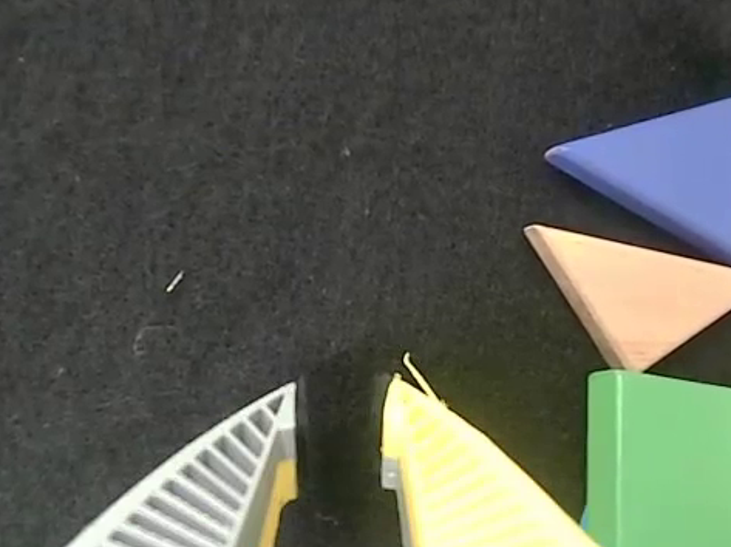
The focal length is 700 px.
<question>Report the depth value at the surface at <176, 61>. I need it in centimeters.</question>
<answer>13.6 cm</answer>
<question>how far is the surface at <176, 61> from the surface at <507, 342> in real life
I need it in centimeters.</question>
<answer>8.4 cm</answer>
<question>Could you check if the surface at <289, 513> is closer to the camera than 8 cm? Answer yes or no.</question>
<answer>No</answer>
